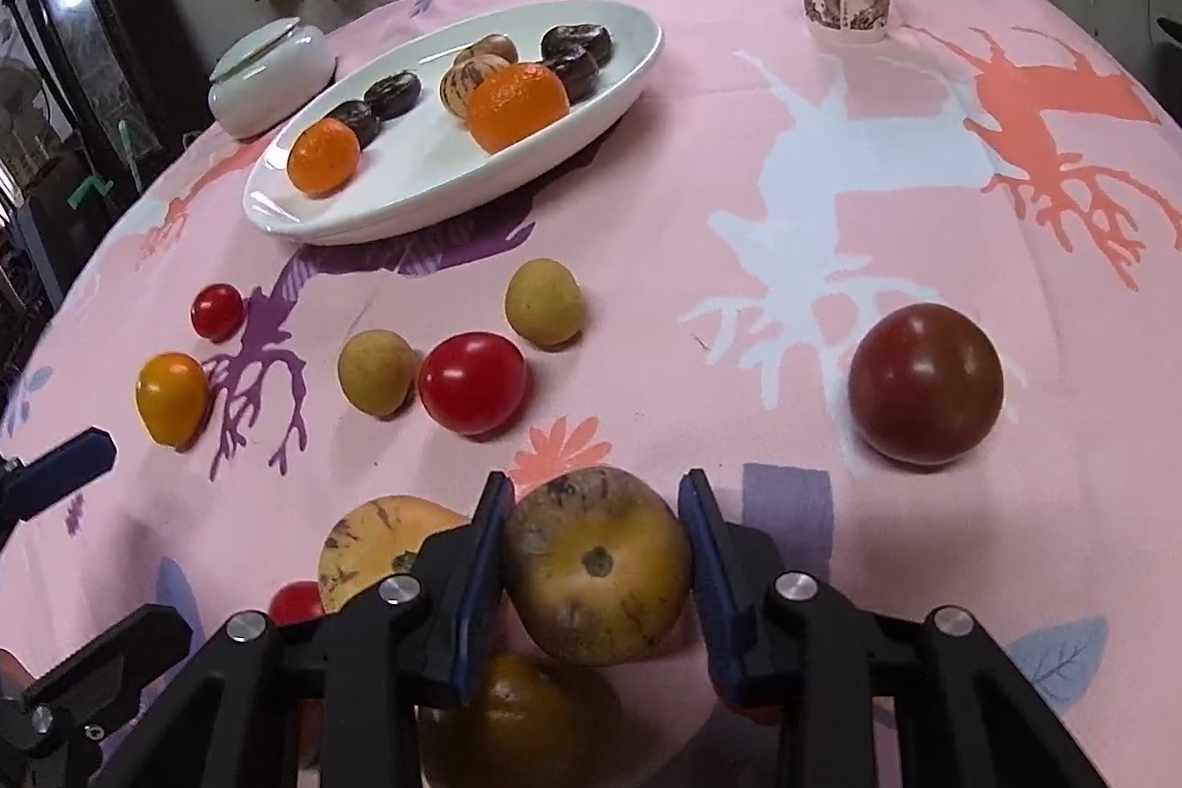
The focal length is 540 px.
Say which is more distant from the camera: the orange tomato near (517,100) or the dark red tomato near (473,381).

the orange tomato

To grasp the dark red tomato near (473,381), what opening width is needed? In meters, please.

0.032 m

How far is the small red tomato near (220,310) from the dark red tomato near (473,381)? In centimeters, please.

17.4 cm

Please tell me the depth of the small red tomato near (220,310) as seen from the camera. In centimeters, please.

22.1 cm

